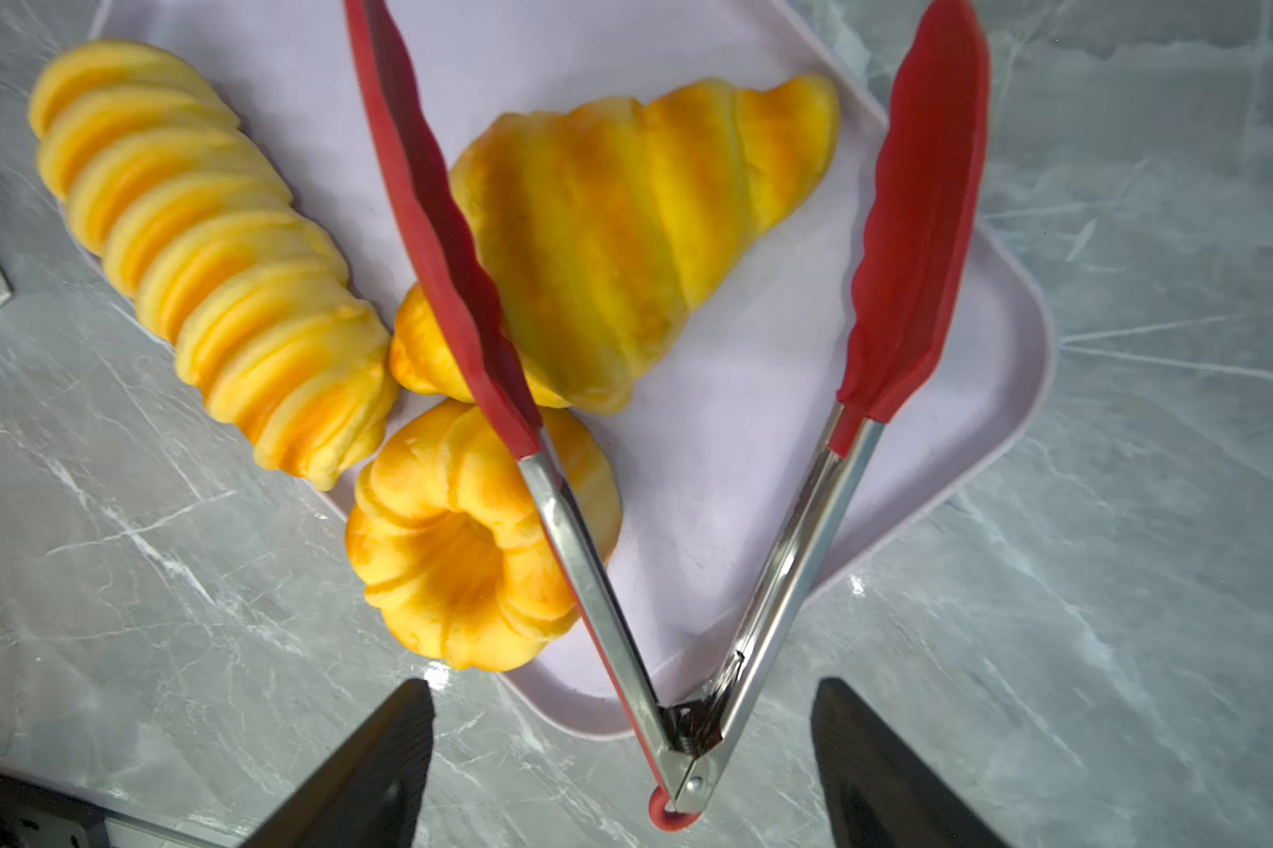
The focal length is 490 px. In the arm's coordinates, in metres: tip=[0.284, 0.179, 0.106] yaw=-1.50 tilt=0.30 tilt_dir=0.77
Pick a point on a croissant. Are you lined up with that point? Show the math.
Croissant: pixel (167, 186)
Where the gripper would land: (674, 510)
Gap right in the image: about -0.151 m
Gap up in the image: about 0.101 m
Image right, in the arm's axes = (cos(yaw), sin(yaw)) = (cos(-1.50), sin(-1.50)) = (0.071, -0.997)
Image up, in the arm's axes = (-sin(yaw), cos(yaw)) = (0.997, 0.071)
Move = gap right * image right + gap up * image up = -0.151 * (0.071, -0.997) + 0.101 * (0.997, 0.071) = (0.090, 0.158) m
New position = tip + move = (0.284, 0.179) + (0.090, 0.158) = (0.374, 0.337) m
Distance to move = sqrt(0.090^2 + 0.158^2) = 0.182 m
Lined up (within 0.02 m)? 0.182 >= 0.02, so no
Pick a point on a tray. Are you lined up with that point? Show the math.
Tray: pixel (708, 445)
Where the gripper would land: (674, 510)
Gap right in the image: about 0.011 m
Gap up in the image: about 0.024 m
Image right, in the arm's axes = (cos(yaw), sin(yaw)) = (cos(-1.50), sin(-1.50)) = (0.071, -0.997)
Image up, in the arm's axes = (-sin(yaw), cos(yaw)) = (0.997, 0.071)
Move = gap right * image right + gap up * image up = 0.011 * (0.071, -0.997) + 0.024 * (0.997, 0.071) = (0.025, -0.009) m
New position = tip + move = (0.284, 0.179) + (0.025, -0.009) = (0.309, 0.170) m
Distance to move = sqrt(0.025^2 + (-0.009)^2) = 0.027 m
Lined up (within 0.02 m)? 0.027 >= 0.02, so no
